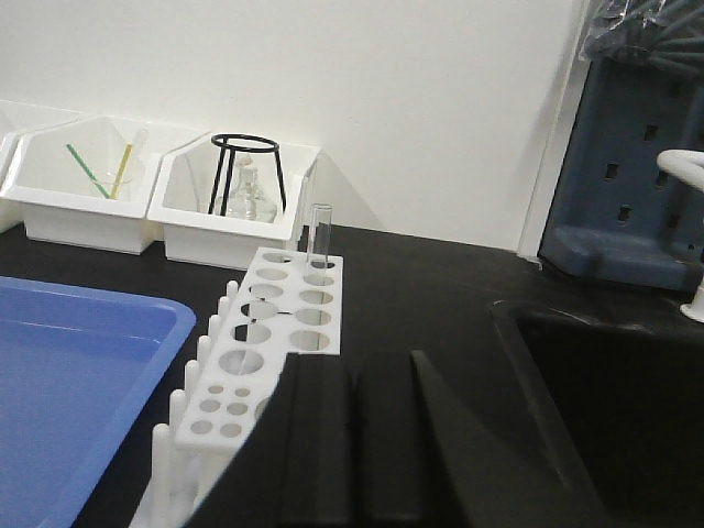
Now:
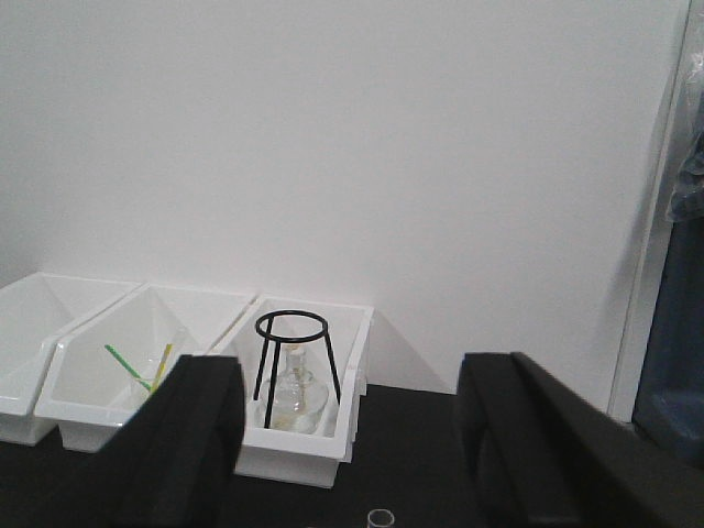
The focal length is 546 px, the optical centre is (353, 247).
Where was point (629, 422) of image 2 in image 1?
[535, 256]
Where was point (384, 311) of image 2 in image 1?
[330, 152]
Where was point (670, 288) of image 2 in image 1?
[578, 135]
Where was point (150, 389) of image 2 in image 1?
[108, 195]
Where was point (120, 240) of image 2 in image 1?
[75, 68]
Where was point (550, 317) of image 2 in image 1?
[476, 162]
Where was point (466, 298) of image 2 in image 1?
[405, 142]
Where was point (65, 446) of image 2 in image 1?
[30, 236]
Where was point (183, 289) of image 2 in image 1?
[138, 121]
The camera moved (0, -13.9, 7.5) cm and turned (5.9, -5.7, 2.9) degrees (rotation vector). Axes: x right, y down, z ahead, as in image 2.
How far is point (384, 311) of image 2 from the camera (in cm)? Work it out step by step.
Same point in image 1: (330, 152)
Lens distortion: small
With the camera's turn undone = (330, 152) rotated by (-5.9, 5.7, -2.9) degrees = (381, 209)
Shift in y = 209 - 311 = -102 px
Pixels from centre = 209 - 247 = -38 px
Depth = (focal length * move down - pixels from centre * move ahead) / shift = (546 * (-13.9) - (-38) * 7.5) / (-102) = (-7589.4 - (-285)) / (-102) = -7304.4 / (-102) = 71.6 cm
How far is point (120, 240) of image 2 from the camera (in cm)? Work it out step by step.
Same point in image 1: (75, 68)
Lens distortion: small
With the camera's turn undone = (75, 68) rotated by (-5.9, 5.7, -2.9) degrees = (140, 147)
Shift in y = 147 - 240 = -93 px
Pixels from centre = 147 - 247 = -100 px
Depth = (focal length * move down - pixels from centre * move ahead) / shift = (546 * (-13.9) - (-100) * 7.5) / (-93) = (-7589.4 - (-750)) / (-93) = -6839.4 / (-93) = 73.5 cm
